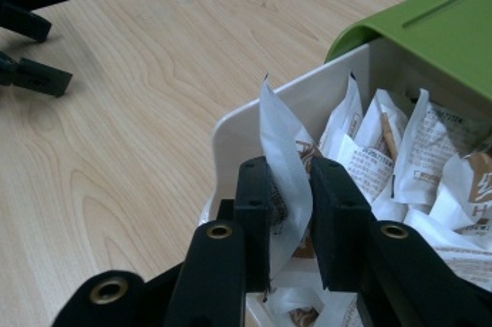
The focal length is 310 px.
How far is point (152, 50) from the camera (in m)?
0.322
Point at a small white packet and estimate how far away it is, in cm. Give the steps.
Position in the image: (444, 134)
Edge pixels: (407, 203), (453, 114)
Apparent span = sqrt((453 - 407)^2 + (203 - 114)^2) = 100 px
Physical span: about 4.6 cm
Depth = focal length * physical span / apparent span = 310 * 4.6 / 100 = 14.3 cm
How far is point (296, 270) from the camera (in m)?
0.097
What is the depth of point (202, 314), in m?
0.051
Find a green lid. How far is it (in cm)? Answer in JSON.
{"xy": [488, 40], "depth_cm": 13.5}
